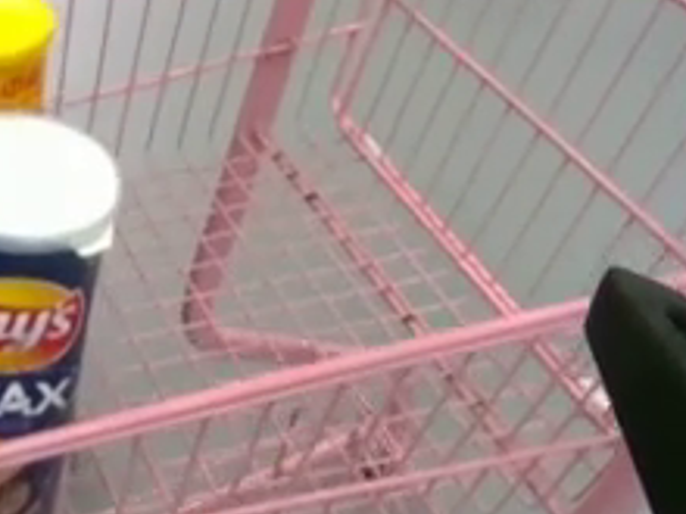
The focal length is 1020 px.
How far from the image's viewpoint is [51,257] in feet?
0.976

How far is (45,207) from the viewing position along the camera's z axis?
0.978ft

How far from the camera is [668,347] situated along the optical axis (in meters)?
0.119

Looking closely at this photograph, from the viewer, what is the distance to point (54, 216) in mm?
297

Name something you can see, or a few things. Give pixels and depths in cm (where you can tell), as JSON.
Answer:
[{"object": "blue can", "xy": [7, 325], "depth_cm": 31.2}, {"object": "cart", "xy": [428, 366]}]
